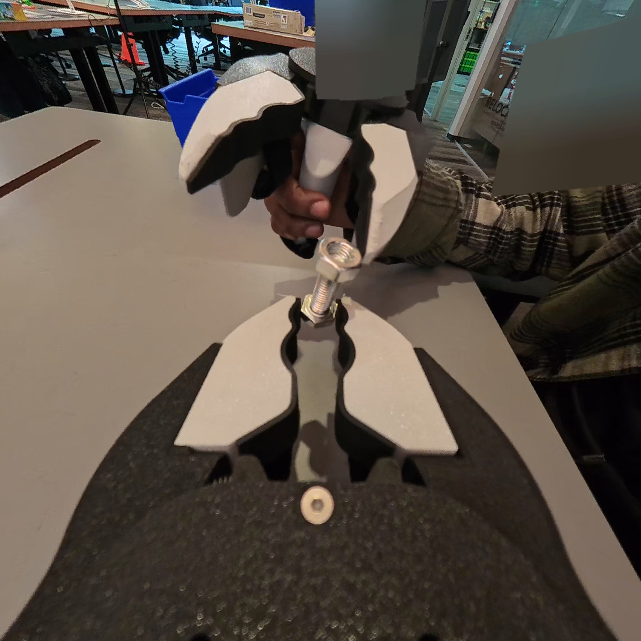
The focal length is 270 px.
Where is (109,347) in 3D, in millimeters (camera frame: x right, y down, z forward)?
(-167, 21, 212)

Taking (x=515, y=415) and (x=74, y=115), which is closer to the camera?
(x=515, y=415)

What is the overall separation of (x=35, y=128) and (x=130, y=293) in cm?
49.9

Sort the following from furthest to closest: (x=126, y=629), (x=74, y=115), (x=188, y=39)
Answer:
(x=188, y=39)
(x=74, y=115)
(x=126, y=629)

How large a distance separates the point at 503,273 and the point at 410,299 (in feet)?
0.408

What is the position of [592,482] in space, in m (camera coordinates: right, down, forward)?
(0.222, 0.133, 0.220)

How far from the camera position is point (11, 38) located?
143.4 centimetres

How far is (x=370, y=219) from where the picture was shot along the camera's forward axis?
0.103 m

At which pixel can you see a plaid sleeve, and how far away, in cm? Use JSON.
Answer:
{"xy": [520, 225], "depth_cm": 26.9}

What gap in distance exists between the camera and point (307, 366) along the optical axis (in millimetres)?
222

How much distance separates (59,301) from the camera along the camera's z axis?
0.771 ft

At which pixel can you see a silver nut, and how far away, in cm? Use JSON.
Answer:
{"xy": [338, 258], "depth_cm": 9.9}

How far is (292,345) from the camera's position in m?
0.100

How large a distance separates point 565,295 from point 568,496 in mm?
187

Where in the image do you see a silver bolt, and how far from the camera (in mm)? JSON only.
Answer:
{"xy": [322, 294], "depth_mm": 114}

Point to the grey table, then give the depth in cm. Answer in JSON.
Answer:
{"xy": [104, 277], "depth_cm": 26.0}

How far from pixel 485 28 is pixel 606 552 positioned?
5.864m

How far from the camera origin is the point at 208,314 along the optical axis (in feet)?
0.806

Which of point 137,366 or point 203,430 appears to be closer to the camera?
point 203,430

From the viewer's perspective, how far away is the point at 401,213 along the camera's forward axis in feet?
0.371

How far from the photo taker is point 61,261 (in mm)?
267
